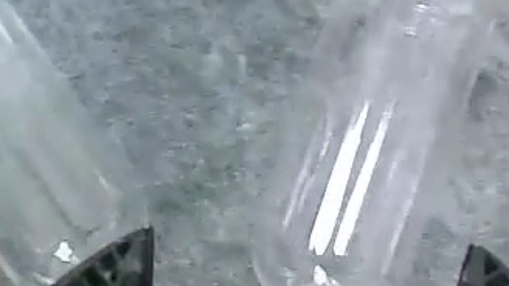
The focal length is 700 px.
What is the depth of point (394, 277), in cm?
21.4
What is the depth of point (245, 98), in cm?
21.4
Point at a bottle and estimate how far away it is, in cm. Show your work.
Position in the image: (376, 115)
Opposite edges: (283, 139), (432, 188)
Size in pixels = sqrt((432 - 283)^2 + (188 - 139)^2) = 157 px
Physical size: about 4.9 cm
Depth = focal length * physical size / size in pixels = 700 * 4.9 / 157 = 21.8 cm
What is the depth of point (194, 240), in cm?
21.0
